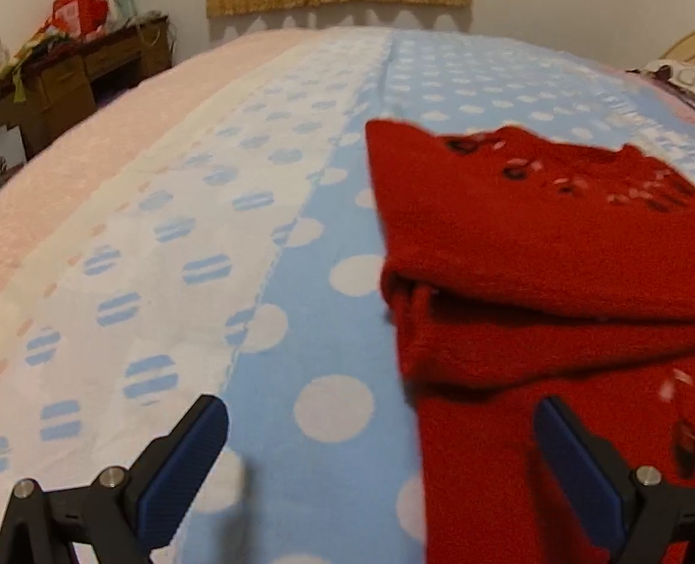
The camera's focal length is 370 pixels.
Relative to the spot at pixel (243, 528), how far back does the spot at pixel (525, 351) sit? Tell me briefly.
About 26 millimetres further away.
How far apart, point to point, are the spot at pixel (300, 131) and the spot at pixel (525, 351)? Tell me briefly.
About 300 millimetres apart.
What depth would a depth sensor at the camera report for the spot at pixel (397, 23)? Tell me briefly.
Maybe 1720 millimetres.
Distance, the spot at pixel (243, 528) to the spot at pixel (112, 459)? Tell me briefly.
About 69 millimetres.
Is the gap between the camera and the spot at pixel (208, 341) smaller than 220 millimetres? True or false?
True.
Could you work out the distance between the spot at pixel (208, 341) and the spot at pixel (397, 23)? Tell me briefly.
They're about 2203 millimetres apart.
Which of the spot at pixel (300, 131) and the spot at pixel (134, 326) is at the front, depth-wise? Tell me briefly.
The spot at pixel (134, 326) is in front.
